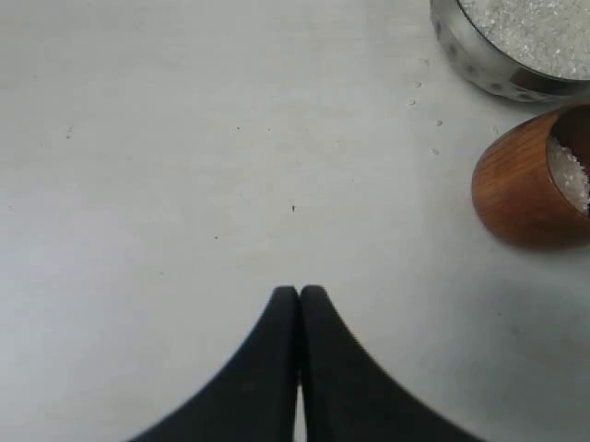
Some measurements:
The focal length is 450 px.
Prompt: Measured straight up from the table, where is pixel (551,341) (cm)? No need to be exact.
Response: 0

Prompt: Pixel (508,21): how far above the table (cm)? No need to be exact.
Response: 6

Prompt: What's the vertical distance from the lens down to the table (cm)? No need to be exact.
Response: 27

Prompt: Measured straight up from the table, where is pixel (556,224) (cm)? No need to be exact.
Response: 6

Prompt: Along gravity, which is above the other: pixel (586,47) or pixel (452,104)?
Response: pixel (586,47)

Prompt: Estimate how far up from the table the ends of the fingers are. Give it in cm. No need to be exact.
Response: 14

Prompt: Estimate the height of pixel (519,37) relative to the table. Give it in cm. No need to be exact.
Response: 6

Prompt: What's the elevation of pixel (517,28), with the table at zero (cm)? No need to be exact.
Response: 6

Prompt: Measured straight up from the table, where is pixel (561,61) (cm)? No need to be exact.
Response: 6

